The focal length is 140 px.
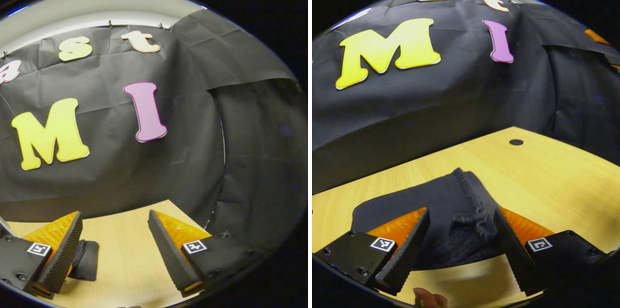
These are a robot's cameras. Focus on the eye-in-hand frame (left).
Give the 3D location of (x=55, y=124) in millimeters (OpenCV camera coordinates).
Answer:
(-444, -165, 512)

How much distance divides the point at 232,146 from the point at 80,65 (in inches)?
37.79

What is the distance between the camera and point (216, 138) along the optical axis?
2.410 feet

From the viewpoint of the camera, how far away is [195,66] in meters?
0.670

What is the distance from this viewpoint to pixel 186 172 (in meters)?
0.714

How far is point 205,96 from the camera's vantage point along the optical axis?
701 mm

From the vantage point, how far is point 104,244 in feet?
1.456

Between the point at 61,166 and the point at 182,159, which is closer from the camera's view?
the point at 61,166

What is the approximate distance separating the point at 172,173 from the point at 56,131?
1.995ft

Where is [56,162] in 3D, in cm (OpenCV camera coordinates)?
(-44.8, 4.6, 52.8)

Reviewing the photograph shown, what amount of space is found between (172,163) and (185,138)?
0.510ft

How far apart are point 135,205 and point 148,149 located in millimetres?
333

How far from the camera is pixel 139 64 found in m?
0.604

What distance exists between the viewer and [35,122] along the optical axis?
1.563ft

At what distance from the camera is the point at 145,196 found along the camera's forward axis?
67.8cm

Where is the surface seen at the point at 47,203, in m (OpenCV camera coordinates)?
(-0.531, 0.297, 0.520)

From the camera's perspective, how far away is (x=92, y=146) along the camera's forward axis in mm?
571

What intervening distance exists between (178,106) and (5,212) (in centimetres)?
125.9

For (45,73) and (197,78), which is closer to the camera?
(45,73)

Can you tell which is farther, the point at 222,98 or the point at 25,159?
the point at 222,98

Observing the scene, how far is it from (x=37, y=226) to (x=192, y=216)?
3.078 feet
